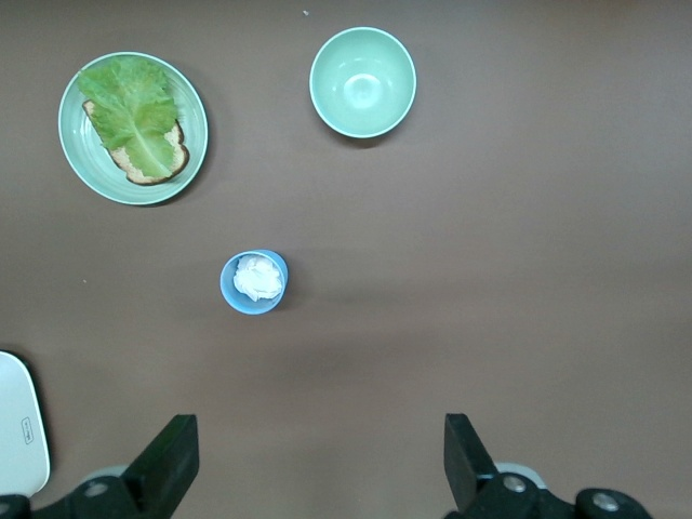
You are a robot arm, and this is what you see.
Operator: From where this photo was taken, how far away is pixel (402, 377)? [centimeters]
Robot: 64.2 cm
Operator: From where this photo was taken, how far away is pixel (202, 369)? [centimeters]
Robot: 63.7 cm
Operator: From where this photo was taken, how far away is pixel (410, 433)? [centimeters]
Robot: 65.6 cm
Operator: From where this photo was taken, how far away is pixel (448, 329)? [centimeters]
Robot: 63.2 cm
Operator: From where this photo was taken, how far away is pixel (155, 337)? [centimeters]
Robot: 62.9 cm
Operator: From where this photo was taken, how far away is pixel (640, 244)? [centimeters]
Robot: 61.7 cm
